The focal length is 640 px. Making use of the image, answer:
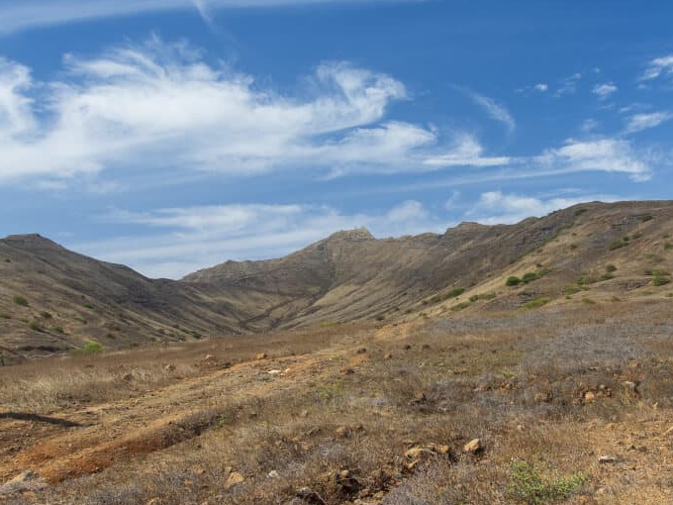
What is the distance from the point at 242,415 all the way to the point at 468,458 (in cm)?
582

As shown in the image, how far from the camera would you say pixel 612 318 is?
84.3 feet

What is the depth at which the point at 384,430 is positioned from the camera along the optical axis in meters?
9.28

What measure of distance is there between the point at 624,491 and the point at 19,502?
667cm

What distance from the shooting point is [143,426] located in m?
12.1

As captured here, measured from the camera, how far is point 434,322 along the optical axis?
31505mm

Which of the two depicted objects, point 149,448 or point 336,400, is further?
point 336,400

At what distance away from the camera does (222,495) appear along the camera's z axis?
7.06 metres

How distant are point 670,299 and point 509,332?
12.0 meters

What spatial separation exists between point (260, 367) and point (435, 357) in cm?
534

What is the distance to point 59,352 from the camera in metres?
42.8

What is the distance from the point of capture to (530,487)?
6.02m

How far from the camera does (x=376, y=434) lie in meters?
9.08

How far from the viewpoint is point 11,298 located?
61.8 meters

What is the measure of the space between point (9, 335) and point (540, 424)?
41239 mm

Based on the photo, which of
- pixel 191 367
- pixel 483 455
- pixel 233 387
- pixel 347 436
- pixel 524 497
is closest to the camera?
pixel 524 497

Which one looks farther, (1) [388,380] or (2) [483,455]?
(1) [388,380]

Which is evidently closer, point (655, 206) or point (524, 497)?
point (524, 497)

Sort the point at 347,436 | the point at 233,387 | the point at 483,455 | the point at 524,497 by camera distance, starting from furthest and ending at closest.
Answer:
the point at 233,387 → the point at 347,436 → the point at 483,455 → the point at 524,497

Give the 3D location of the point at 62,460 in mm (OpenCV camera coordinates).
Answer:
(-3956, 3068, 10107)

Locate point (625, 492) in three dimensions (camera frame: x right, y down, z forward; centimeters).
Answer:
(266, 221, 564)

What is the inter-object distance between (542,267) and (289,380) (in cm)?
4225

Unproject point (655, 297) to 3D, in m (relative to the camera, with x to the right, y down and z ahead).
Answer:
(17.27, 2.47, 32.97)
